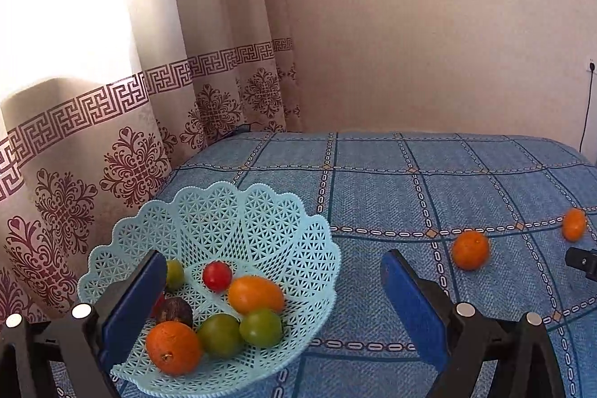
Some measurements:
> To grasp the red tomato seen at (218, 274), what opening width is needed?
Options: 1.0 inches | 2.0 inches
1.0 inches
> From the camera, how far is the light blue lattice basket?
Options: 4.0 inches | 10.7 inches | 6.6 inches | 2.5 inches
10.7 inches
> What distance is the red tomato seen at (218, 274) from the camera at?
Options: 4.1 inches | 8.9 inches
8.9 inches
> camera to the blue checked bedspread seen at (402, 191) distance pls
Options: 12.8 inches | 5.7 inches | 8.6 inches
12.8 inches
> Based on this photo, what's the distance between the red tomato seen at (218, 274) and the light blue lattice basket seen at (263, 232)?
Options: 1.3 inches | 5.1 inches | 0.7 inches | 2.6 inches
2.6 inches
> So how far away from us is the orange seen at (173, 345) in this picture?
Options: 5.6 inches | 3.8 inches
5.6 inches
